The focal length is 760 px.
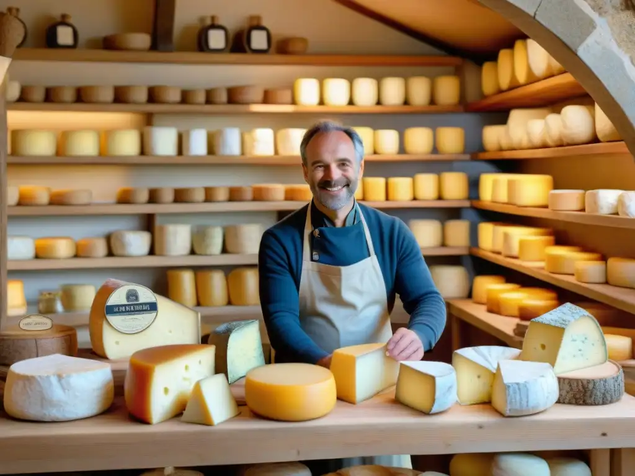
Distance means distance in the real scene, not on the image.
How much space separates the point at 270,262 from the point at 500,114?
2.99 meters

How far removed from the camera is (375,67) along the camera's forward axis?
4918 mm

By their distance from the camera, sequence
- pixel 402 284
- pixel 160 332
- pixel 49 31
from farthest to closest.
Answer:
pixel 49 31 > pixel 402 284 > pixel 160 332

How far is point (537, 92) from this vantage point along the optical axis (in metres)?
3.84

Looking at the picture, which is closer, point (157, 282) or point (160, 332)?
point (160, 332)

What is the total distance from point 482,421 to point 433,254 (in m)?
3.18

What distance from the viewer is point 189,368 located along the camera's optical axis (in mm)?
1649

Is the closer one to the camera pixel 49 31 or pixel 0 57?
pixel 0 57

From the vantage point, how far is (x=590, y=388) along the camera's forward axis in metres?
1.63

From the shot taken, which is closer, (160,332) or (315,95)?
(160,332)

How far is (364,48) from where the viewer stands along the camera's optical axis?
193 inches

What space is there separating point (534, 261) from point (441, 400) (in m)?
2.55

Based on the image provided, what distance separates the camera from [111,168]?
4699 millimetres

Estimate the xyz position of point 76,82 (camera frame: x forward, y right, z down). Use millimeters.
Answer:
(4602, -1467, -950)

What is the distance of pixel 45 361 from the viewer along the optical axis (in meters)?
1.66

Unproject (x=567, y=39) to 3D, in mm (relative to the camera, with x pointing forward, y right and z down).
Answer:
(2316, 765, -609)

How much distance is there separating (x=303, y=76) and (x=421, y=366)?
3.50 m

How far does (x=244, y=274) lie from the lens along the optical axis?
4.45m

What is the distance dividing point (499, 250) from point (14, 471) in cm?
329

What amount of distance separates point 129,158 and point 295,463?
10.4 ft

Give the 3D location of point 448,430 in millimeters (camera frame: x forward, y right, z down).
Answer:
(1525, 264, 389)

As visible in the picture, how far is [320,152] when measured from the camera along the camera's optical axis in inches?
87.0

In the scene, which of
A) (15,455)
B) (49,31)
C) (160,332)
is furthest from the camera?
(49,31)
